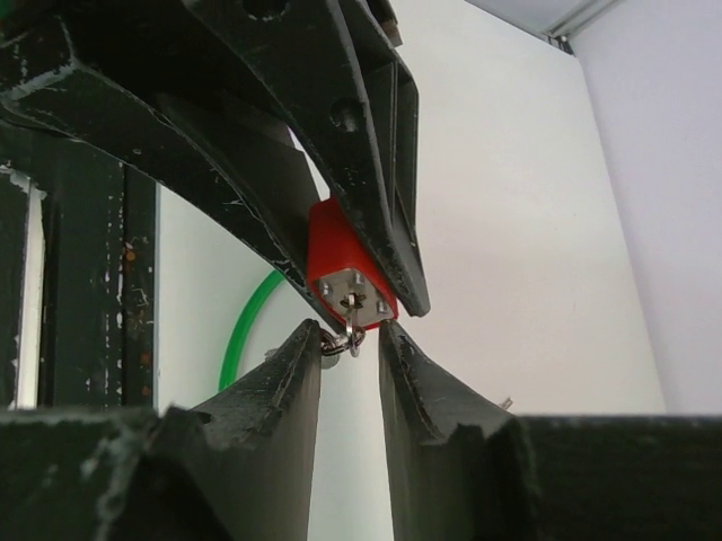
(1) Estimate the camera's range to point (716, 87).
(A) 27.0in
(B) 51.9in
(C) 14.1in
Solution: (A) 27.0in
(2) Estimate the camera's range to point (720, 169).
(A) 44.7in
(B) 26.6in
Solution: (B) 26.6in
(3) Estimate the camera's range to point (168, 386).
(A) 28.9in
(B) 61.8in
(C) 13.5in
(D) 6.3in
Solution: (C) 13.5in
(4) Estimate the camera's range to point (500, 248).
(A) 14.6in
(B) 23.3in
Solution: (B) 23.3in
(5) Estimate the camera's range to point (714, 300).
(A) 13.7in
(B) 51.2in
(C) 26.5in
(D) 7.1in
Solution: (C) 26.5in
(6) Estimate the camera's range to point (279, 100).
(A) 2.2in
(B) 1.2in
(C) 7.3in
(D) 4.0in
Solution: (D) 4.0in
